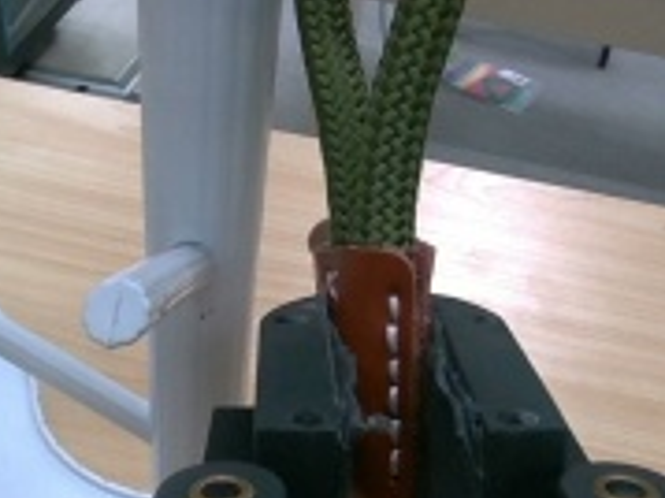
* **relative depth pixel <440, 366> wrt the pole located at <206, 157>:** -33 mm
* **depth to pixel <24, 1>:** 1703 mm
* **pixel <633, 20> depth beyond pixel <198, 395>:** 1300 mm
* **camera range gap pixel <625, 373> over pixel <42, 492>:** 92 mm
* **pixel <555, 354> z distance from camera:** 328 mm
